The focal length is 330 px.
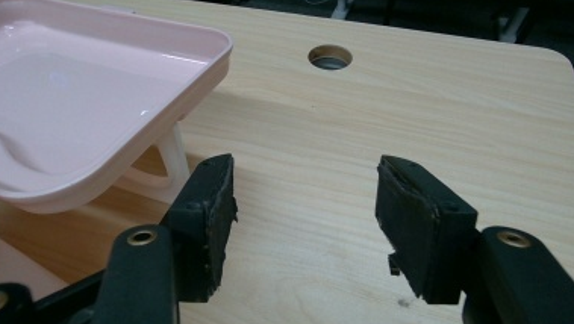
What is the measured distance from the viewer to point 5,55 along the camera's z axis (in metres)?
0.241

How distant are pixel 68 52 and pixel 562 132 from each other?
0.416 metres

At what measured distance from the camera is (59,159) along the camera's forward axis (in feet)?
0.573

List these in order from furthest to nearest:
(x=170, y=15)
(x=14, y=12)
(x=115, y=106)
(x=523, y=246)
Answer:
(x=170, y=15) → (x=14, y=12) → (x=115, y=106) → (x=523, y=246)

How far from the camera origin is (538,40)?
1.459m

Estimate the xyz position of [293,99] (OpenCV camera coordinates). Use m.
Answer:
(0.006, -0.062, 0.326)

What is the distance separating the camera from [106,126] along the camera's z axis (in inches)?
7.58

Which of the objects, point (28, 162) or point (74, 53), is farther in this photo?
point (74, 53)

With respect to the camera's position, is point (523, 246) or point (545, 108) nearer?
point (523, 246)

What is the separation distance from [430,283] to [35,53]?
0.302 metres

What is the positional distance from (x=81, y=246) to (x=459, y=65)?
0.390 metres

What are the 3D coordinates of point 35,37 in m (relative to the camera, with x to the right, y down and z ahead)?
(-0.203, -0.101, 0.256)

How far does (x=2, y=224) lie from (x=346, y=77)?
1.069 ft

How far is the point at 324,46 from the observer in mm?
385

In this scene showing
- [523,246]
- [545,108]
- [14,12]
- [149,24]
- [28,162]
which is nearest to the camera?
[523,246]

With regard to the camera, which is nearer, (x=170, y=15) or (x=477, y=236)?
(x=477, y=236)

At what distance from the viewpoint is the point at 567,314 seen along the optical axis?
0.050 meters

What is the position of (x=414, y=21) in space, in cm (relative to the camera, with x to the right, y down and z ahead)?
(60.4, -66.7, 157.1)

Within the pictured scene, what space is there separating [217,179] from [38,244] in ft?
0.744

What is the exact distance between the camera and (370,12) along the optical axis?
64.01 inches

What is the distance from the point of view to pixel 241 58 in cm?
37.2

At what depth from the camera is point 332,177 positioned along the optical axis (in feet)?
0.876

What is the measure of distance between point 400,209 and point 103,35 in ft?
0.854
